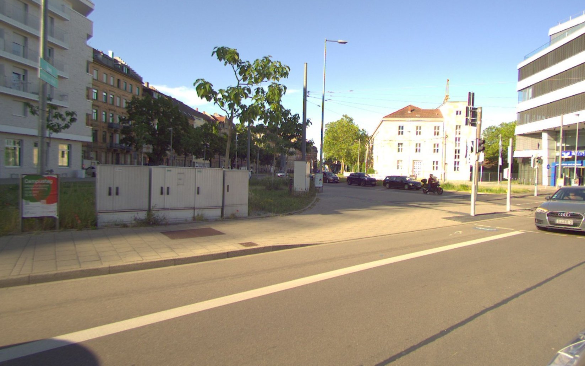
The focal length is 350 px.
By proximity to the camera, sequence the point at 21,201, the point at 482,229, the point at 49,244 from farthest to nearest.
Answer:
the point at 482,229
the point at 21,201
the point at 49,244

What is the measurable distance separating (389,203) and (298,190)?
4502 millimetres

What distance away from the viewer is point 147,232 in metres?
7.72

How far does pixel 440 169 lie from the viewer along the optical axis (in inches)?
2882

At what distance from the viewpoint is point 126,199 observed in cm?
850

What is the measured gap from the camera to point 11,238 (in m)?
6.56

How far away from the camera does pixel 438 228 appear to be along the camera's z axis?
10632 millimetres

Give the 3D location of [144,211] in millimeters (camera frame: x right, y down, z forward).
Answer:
(-3688, 689, 8714)

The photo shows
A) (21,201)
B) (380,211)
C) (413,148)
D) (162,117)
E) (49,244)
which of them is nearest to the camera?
(49,244)

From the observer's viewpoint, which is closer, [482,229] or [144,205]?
[144,205]

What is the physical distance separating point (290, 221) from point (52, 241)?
18.4 ft

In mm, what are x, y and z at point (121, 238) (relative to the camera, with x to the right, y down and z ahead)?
(-3395, 1054, 6972)

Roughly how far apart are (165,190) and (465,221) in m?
9.89

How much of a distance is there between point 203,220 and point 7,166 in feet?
98.2

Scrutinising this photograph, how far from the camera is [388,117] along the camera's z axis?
74168 mm

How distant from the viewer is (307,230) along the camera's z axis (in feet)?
29.7

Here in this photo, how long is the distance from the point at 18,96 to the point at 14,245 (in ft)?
103

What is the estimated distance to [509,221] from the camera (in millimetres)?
12542

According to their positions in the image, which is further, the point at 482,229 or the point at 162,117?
the point at 162,117

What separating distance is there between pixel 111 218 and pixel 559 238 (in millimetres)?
11208

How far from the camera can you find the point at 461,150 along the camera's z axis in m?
71.3

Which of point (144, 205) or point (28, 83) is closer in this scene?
point (144, 205)

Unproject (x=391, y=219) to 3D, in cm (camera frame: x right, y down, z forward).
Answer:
(326, 117, 1172)
